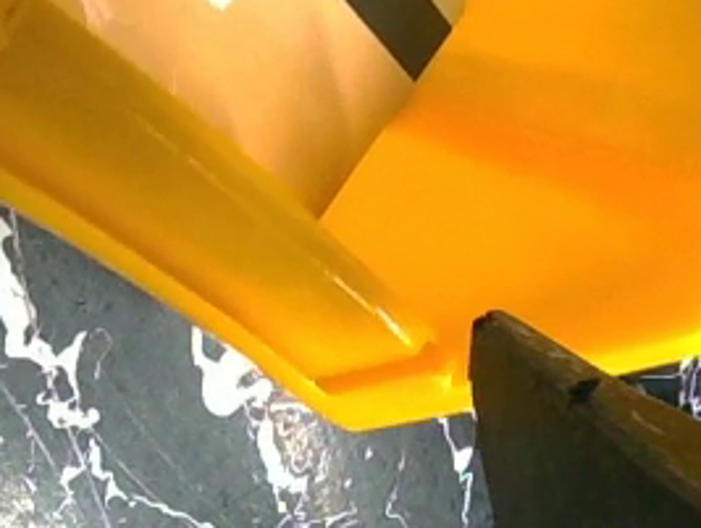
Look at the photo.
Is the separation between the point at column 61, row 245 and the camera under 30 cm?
Yes.
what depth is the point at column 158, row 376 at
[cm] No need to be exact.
Close to 19 cm.
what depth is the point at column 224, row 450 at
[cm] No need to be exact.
Its depth is about 21 cm.
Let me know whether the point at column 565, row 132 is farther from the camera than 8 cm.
Yes.
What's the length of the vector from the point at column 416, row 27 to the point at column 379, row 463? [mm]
I get 104 mm.
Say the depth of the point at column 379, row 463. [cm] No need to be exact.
The point at column 379, row 463 sits about 25 cm away.
